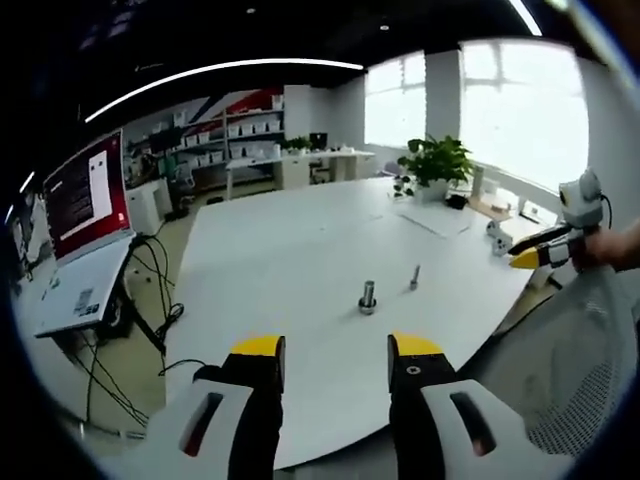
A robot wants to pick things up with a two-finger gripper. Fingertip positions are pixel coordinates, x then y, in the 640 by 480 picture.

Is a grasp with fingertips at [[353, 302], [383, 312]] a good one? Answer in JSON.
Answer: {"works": false, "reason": "misses"}

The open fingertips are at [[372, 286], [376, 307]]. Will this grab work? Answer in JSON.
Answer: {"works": true}

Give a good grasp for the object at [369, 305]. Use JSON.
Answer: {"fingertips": [[353, 293], [382, 301]]}

